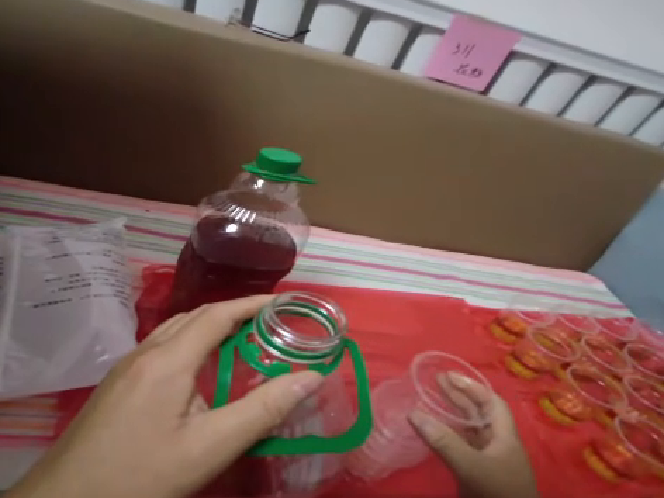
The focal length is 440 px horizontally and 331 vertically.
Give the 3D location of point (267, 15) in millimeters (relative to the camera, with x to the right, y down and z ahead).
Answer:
(-114, -545, 737)

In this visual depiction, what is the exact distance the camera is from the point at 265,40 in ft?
2.189

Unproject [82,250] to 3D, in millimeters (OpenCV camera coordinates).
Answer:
(-276, 2, 474)

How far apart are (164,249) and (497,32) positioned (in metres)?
0.779

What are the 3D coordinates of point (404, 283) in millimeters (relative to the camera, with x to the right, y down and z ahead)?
(117, 74, 730)

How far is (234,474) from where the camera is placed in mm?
222

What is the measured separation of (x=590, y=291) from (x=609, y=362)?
0.348 metres

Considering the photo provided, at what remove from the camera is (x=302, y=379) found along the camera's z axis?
0.602 ft

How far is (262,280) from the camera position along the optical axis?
46.0 cm

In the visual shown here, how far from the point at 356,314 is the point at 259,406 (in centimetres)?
44.5

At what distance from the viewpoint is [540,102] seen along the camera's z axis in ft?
3.054

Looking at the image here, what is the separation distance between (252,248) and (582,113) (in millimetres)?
910

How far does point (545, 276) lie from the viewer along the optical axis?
3.076 feet

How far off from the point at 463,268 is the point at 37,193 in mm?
743

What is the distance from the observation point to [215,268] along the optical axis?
432mm

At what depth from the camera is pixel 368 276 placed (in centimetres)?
72.5

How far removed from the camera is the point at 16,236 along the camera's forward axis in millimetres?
468

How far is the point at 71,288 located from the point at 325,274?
1.192ft
